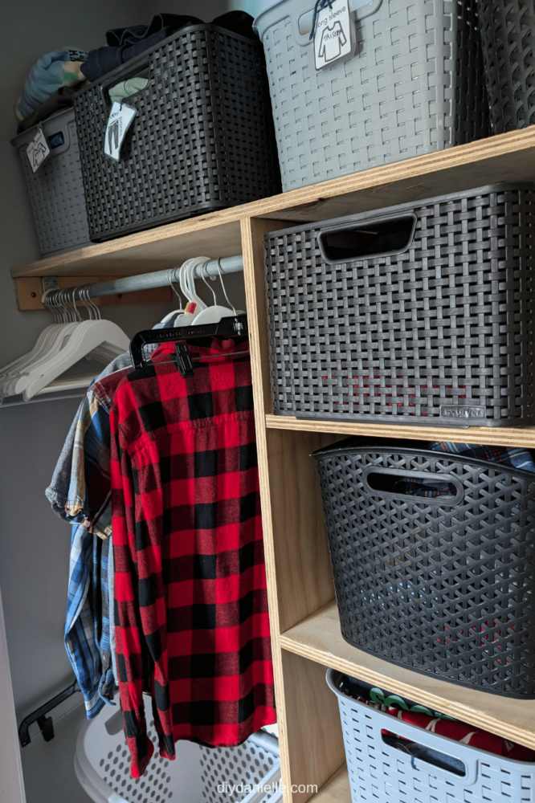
The estimated depth of point (x=493, y=242) from the camera is 69.1 cm.
The estimated depth of the shirt sleeve at pixel (x=129, y=606) from the camera is 95.2 cm.
The estimated depth of the dark gray storage basket at pixel (x=181, y=133) from the camera is 92.0 cm.
The estimated depth of the clothing on hanger at pixel (x=190, y=555) from the camera is 102.5 cm.
The estimated depth of the light gray storage basket at pixel (x=56, y=187) from the camera is 118.8 cm.
